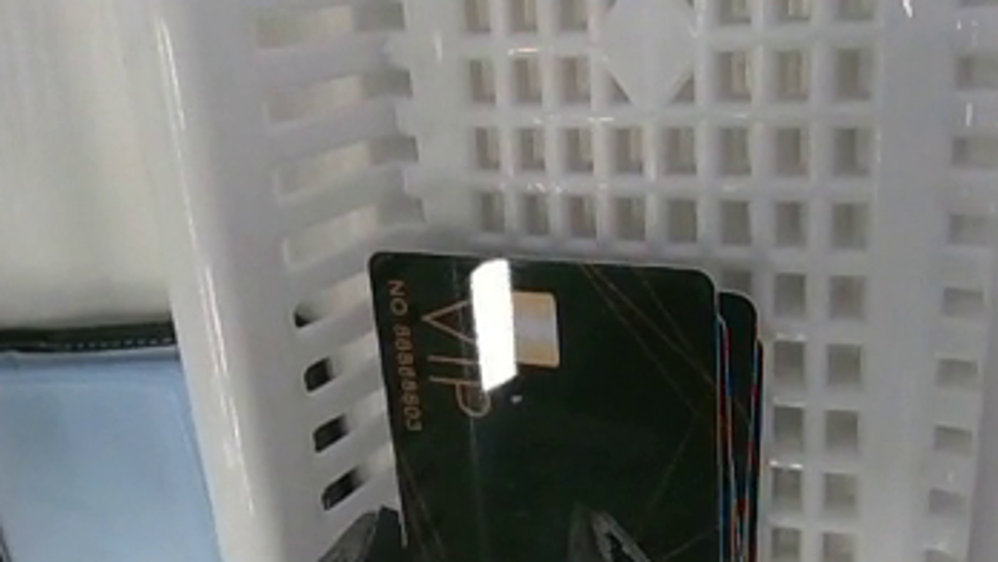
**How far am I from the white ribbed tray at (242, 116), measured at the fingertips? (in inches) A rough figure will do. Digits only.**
3

